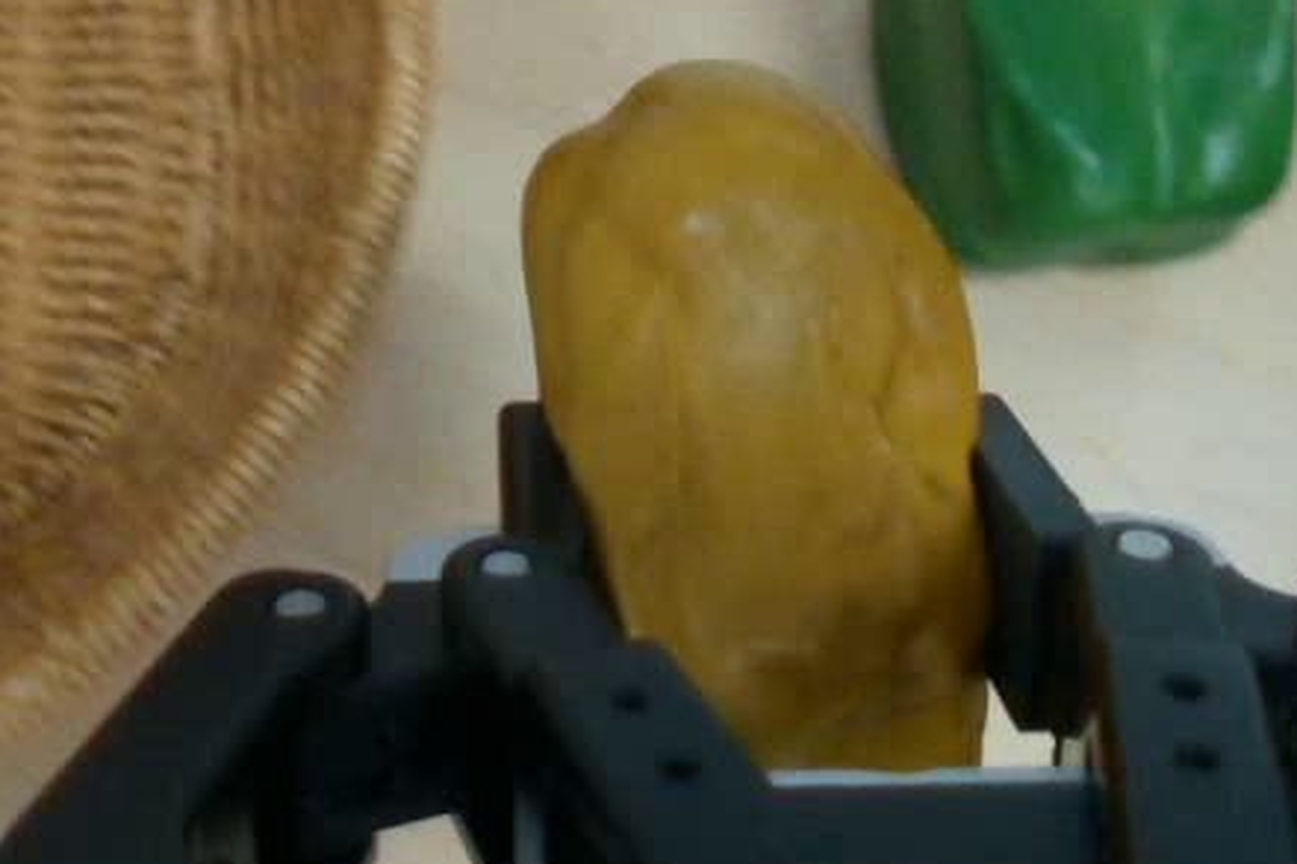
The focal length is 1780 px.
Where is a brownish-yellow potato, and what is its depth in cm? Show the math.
Position in the image: (761, 399)
Edges: (562, 446), (981, 395)
Size in pixels = √((981 - 562)² + (446 - 395)²) = 422 px
Real size ≈ 4.2 cm
Depth = focal length × real size / size in pixels = 1780 × 4.2 / 422 = 17.7 cm
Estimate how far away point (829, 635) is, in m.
0.165
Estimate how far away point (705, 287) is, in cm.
17.1
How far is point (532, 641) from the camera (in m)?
0.132
